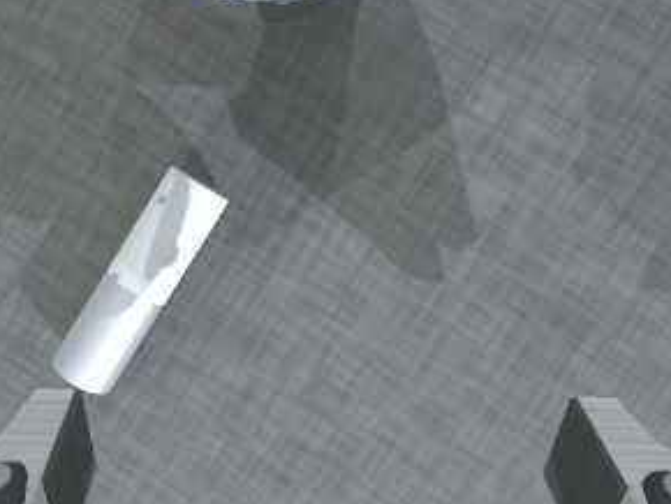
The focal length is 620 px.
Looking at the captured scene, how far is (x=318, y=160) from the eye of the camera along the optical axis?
0.458 ft

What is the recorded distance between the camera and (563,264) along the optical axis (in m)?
0.143

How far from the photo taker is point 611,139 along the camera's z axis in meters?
0.143

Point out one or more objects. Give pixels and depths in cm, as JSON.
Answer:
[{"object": "battery", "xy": [137, 283], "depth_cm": 12.4}]

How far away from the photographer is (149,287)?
0.411ft

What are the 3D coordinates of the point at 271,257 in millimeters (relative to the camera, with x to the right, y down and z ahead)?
(-15, 1, 140)

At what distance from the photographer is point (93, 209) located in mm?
137

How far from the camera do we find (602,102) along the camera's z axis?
142mm

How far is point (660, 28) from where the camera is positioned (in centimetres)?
14.3

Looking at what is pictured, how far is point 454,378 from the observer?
142 millimetres

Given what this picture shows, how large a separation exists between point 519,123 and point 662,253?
0.042 meters

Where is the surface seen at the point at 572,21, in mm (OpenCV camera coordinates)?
(50, -49, 142)
